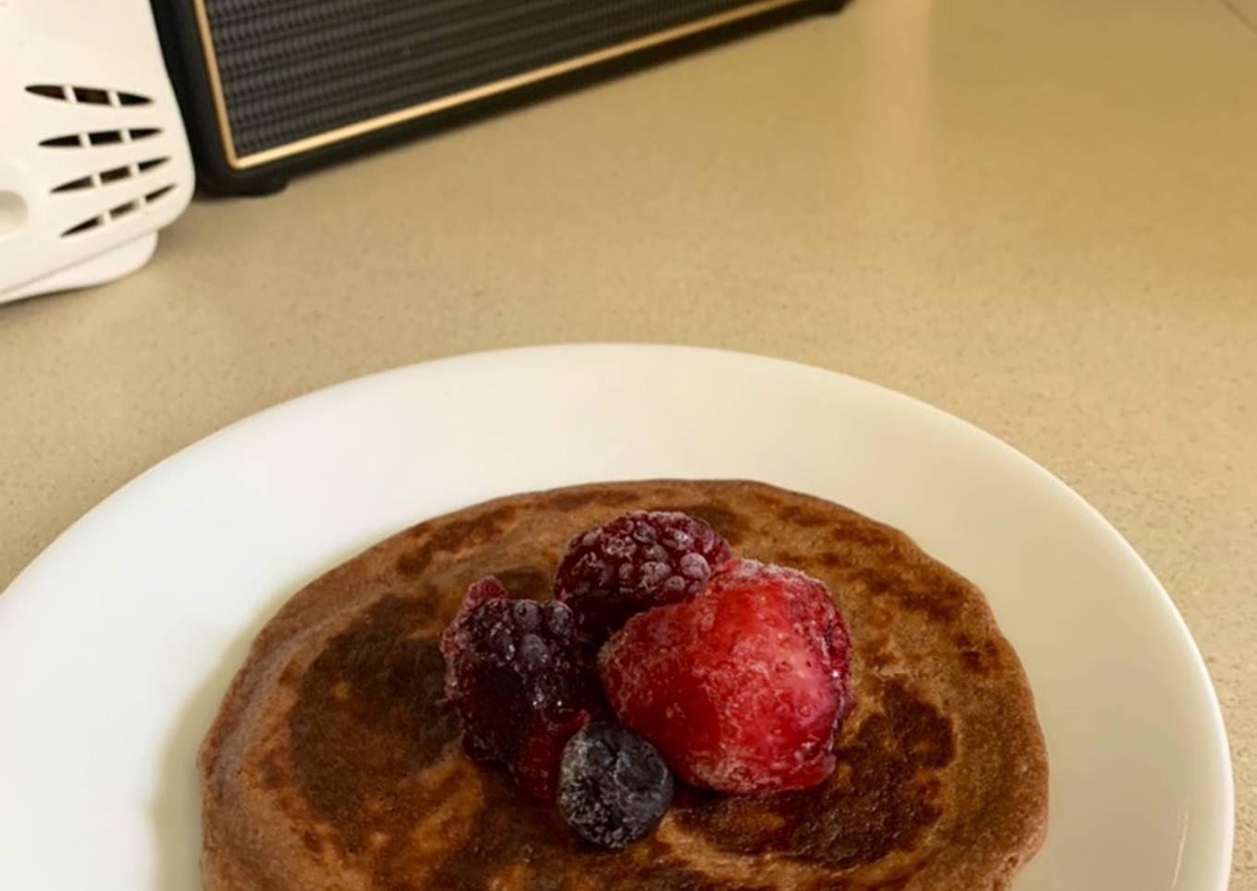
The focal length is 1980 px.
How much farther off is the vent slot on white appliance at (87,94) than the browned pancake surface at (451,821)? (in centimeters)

12.9 cm

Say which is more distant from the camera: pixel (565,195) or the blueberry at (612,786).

Pixel (565,195)

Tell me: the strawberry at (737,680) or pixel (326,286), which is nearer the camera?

The strawberry at (737,680)

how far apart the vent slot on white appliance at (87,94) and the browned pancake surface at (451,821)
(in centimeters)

19.6 cm

